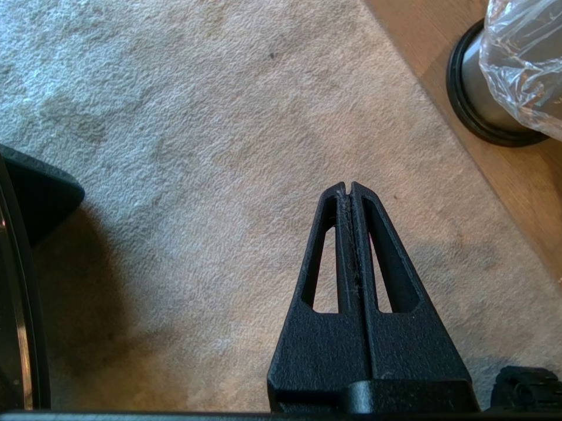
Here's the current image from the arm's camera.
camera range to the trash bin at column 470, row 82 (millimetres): 607
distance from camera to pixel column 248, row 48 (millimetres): 674
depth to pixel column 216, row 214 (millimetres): 667
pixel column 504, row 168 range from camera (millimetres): 632
